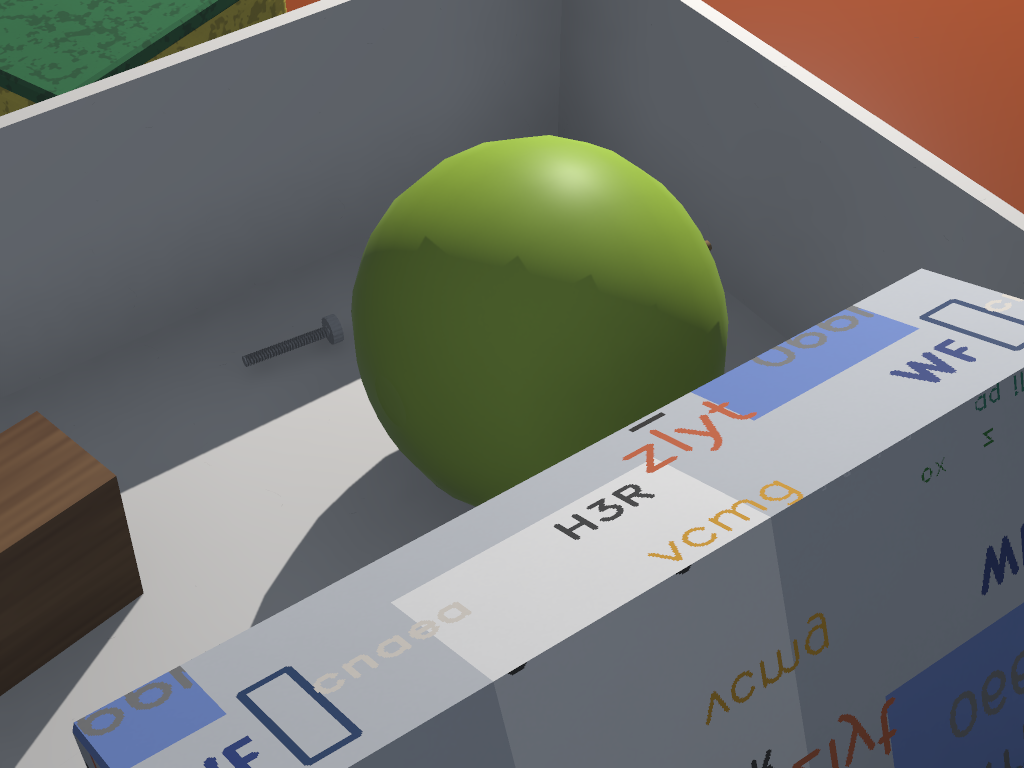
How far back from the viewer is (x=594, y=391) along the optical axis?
1.066ft

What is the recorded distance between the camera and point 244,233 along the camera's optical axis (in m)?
0.421

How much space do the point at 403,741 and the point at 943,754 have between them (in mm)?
116

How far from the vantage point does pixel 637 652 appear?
0.248 metres

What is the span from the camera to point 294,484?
1.263 feet

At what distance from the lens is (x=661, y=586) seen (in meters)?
0.246

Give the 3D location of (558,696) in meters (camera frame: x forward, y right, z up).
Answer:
(0.241, 0.007, -0.045)

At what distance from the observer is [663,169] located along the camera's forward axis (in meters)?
0.435

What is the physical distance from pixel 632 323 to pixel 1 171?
0.476 feet

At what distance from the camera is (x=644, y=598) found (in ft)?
0.804

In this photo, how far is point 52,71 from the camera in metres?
0.441

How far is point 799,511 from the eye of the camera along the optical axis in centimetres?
25.8

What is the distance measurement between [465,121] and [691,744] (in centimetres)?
22.7

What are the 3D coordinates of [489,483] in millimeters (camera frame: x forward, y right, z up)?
(340, -5, -20)

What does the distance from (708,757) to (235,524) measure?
0.487 feet

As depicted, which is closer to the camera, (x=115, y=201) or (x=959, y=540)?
(x=959, y=540)

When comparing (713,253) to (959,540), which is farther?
(713,253)

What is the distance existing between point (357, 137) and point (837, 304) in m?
0.127

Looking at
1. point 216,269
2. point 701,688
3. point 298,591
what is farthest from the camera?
point 216,269

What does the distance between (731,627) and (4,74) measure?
274 mm

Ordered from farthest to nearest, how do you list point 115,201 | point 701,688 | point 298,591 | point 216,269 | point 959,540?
point 216,269 → point 115,201 → point 298,591 → point 959,540 → point 701,688

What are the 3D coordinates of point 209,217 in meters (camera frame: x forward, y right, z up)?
(0.411, -0.074, 0.041)

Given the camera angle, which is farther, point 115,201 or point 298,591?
point 115,201
